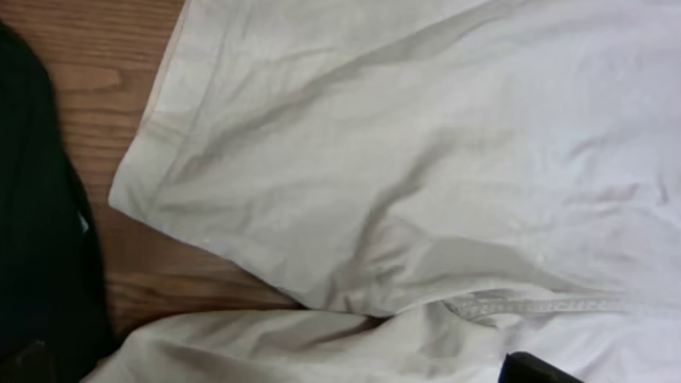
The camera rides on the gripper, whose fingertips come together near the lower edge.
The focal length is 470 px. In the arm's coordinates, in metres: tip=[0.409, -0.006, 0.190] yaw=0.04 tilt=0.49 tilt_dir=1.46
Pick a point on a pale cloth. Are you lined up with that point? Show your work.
Pale cloth: pixel (439, 128)
Spot straight below the gripper: (251, 266)
Error right in the picture: about 0.120 m
Error up in the picture: about 0.089 m
Picture right, in the arm's axes = (cos(yaw), sin(yaw)) = (cos(0.04), sin(0.04)) = (0.999, 0.040)
Picture up, in the arm's axes = (-sin(yaw), cos(yaw)) = (-0.040, 0.999)
Move = error right * picture right + error up * picture up = 0.120 * (0.999, 0.040) + 0.089 * (-0.040, 0.999) = (0.116, 0.094) m
Target = tip + move = (0.409, -0.006) + (0.116, 0.094) = (0.525, 0.088) m
Distance to move = sqrt(0.116^2 + 0.094^2) = 0.149 m
Lined up (within 0.02 m)? 0.149 >= 0.02, so no
